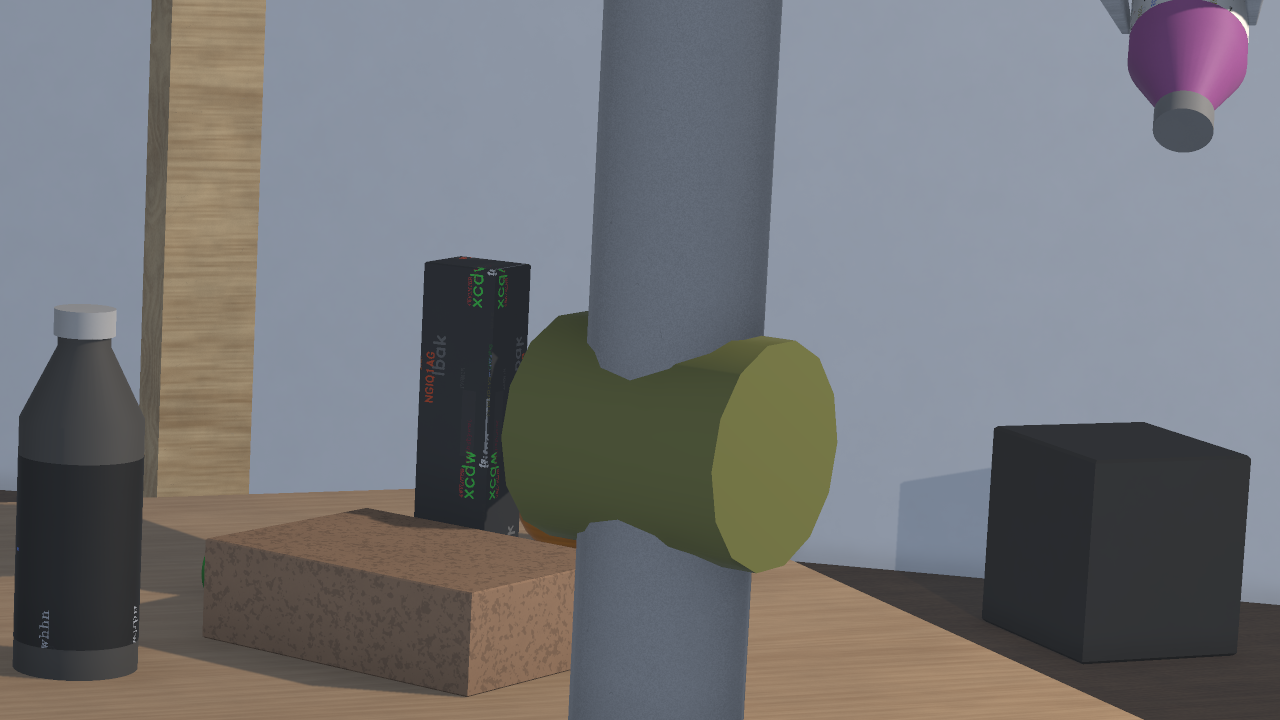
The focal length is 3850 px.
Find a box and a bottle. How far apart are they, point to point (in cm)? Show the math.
Box: pixel (395, 599), depth ≈ 188.8 cm
Bottle: pixel (1187, 64), depth ≈ 191.7 cm
Offset across the image ≈ 47.3 cm
Depth offset = 191.7 − 188.8 = 2.9 cm
Distance = √(offset across the image² + depth offset²) = √(47.3² + 2.9²) = 47.4 cm
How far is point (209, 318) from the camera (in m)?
3.98
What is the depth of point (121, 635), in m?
1.87
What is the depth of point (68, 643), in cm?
185.8
